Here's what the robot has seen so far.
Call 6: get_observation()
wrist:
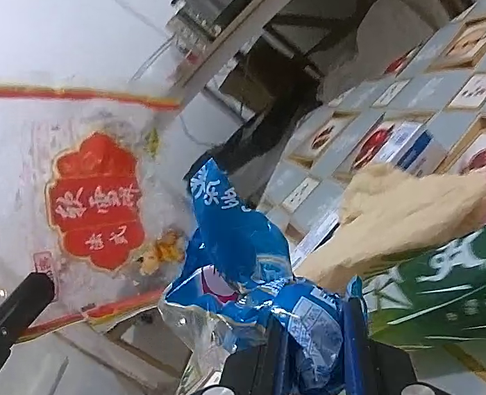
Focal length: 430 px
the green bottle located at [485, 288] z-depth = 7.0 inches.
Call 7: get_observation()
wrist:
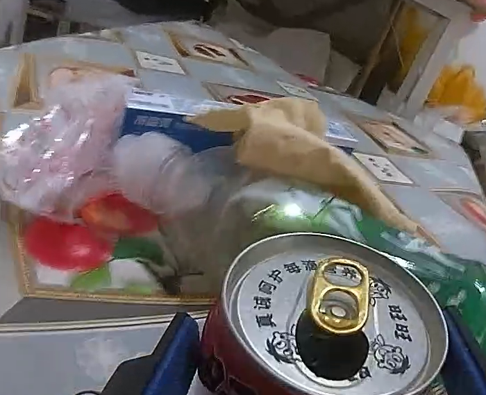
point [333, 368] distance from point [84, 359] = 4.9 inches.
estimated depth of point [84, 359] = 6.6 inches.
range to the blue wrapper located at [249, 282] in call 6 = 5.3 inches.
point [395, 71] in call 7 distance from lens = 66.9 inches.
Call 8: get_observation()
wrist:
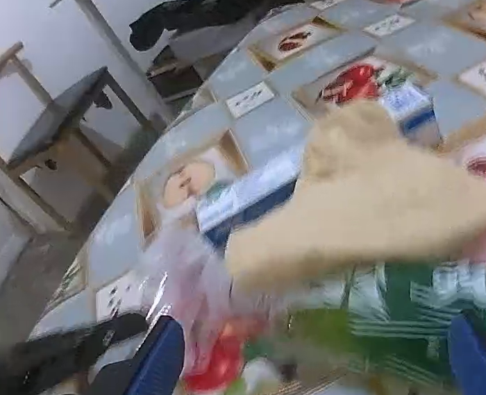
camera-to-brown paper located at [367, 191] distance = 9.2 inches.
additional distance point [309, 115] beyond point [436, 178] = 8.2 inches.
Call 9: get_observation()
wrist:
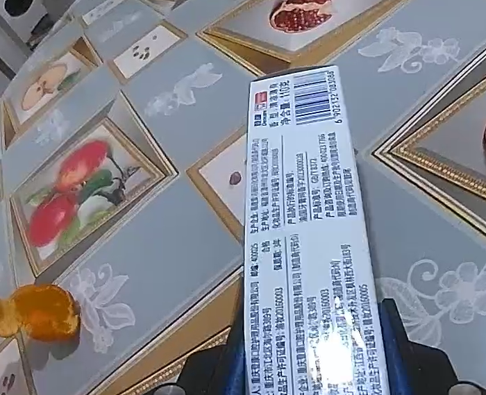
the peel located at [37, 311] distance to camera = 7.7 inches.
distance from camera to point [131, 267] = 8.5 inches.
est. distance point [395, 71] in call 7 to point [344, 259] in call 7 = 70.7 inches.
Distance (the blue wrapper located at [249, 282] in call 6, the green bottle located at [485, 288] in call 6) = 4.8 inches.
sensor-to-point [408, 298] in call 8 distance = 6.9 inches.
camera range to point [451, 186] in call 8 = 8.8 inches.
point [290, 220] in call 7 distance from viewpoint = 7.4 inches.
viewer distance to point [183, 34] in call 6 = 48.8 inches.
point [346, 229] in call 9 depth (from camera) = 4.3 inches.
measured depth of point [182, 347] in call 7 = 4.0 inches.
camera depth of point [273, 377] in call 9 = 3.6 inches.
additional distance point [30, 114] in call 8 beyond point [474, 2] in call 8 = 42.3 inches.
